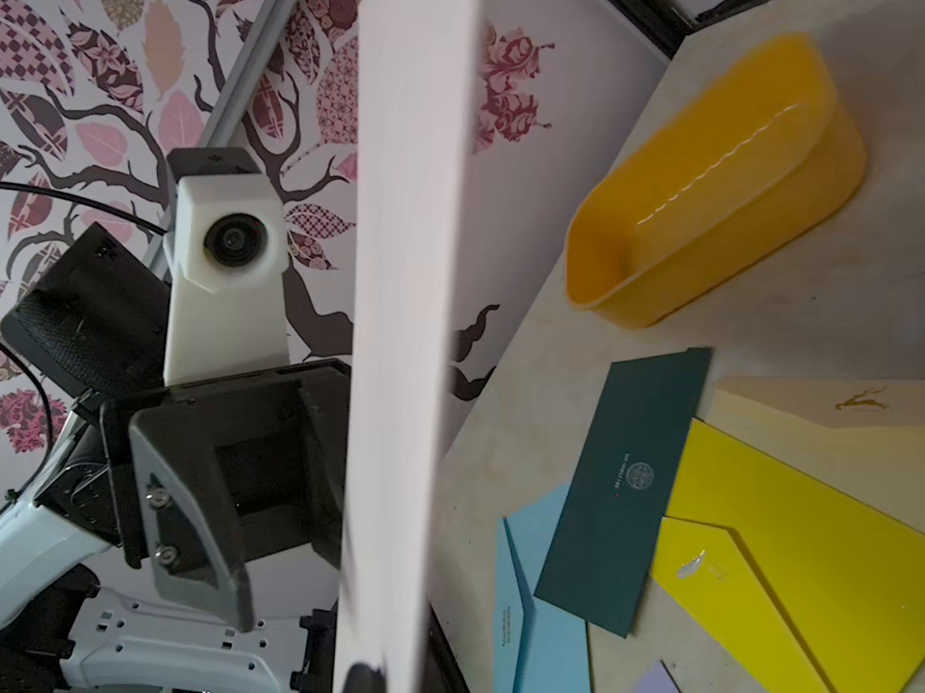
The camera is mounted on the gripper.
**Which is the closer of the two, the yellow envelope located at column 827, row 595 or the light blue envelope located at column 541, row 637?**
the yellow envelope

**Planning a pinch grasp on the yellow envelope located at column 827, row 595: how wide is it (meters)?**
Close to 0.109m.

